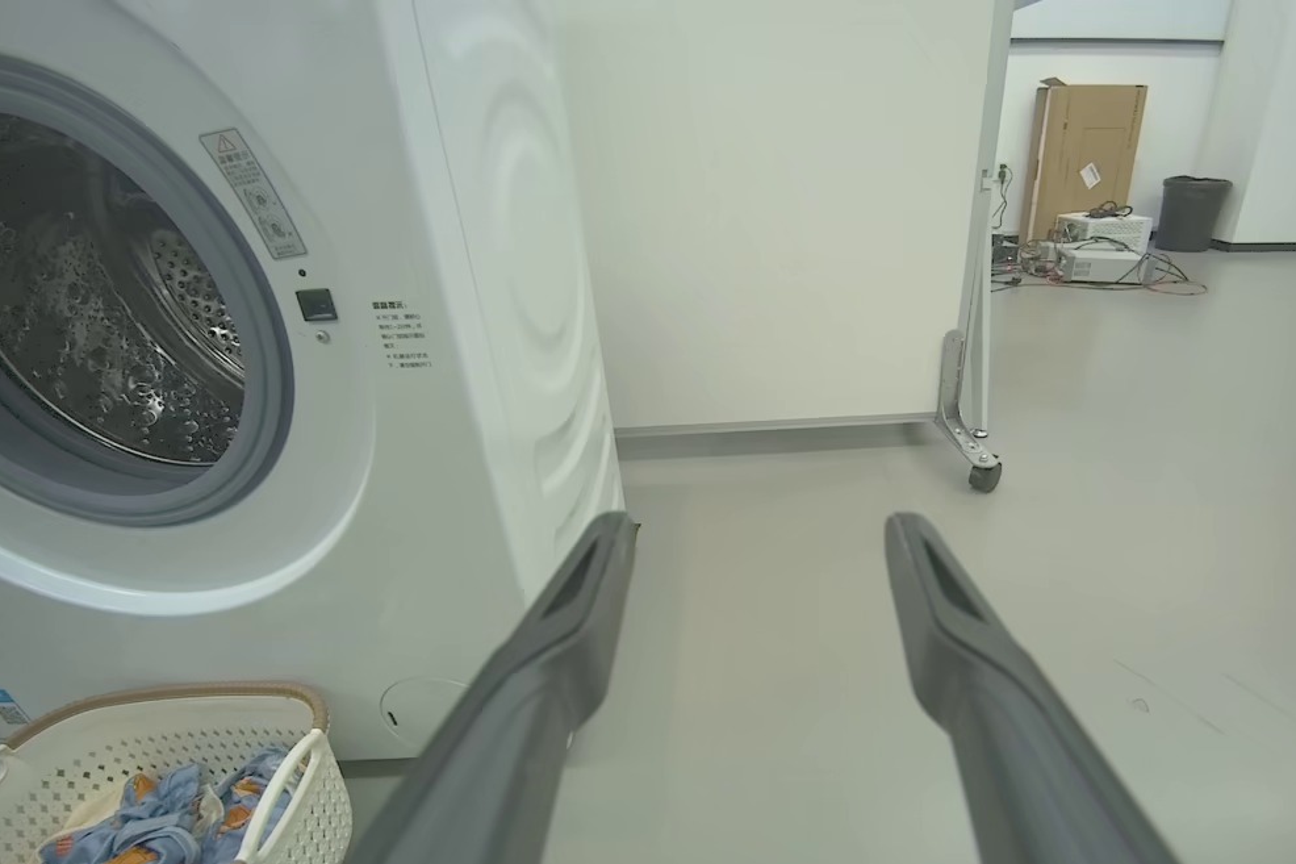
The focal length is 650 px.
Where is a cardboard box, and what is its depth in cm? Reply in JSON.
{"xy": [1087, 116], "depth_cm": 268.5}
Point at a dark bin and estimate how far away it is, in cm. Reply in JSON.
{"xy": [1192, 195], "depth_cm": 260.9}
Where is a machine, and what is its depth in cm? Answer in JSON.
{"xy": [258, 462], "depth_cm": 46.8}
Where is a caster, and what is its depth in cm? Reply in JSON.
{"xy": [982, 475], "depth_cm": 104.3}
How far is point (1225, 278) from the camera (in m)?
2.233
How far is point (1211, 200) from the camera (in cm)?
259.6
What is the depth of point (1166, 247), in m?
2.743
